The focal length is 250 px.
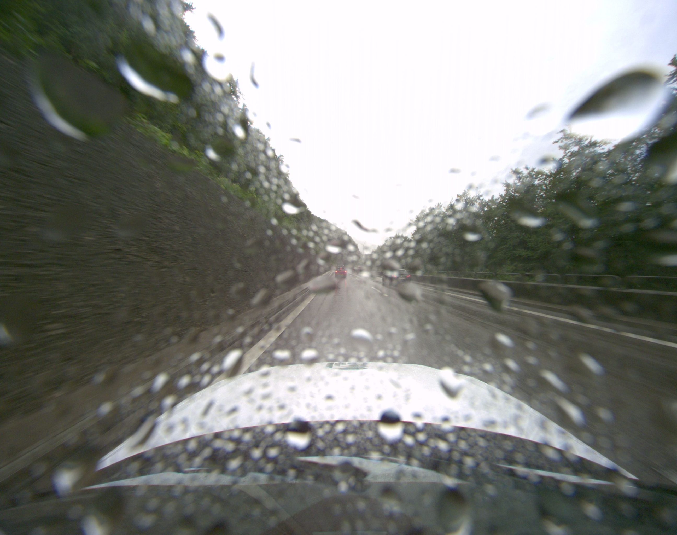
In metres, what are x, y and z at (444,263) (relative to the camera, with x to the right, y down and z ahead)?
(20.29, -0.38, 50.70)

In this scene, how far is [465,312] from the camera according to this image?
8.28 metres

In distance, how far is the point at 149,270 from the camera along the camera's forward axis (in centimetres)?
452

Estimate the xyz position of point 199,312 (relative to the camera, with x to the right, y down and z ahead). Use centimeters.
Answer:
(-318, 101, 560)

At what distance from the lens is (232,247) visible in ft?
27.4

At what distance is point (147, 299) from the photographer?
4.23 m

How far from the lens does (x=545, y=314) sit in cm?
795

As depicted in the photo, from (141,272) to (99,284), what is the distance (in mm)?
807

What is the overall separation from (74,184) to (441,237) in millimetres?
60314

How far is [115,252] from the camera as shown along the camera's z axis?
3912mm

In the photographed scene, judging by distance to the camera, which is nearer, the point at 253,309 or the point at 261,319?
the point at 261,319

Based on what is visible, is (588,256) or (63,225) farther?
(588,256)

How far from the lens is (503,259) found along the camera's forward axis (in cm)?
3090

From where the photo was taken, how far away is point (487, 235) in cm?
3337

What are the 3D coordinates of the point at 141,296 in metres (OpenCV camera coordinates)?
(-3.32, 0.49, 4.17)

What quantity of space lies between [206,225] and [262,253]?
467 cm

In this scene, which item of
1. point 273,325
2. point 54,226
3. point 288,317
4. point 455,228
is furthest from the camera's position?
point 455,228

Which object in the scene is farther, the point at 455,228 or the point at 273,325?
the point at 455,228

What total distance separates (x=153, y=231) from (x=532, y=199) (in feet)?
125

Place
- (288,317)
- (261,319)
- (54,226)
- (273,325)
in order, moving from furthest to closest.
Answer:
(288,317)
(261,319)
(273,325)
(54,226)

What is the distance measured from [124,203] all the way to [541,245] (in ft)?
105

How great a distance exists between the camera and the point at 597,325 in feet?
21.3

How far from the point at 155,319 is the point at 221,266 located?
304 centimetres
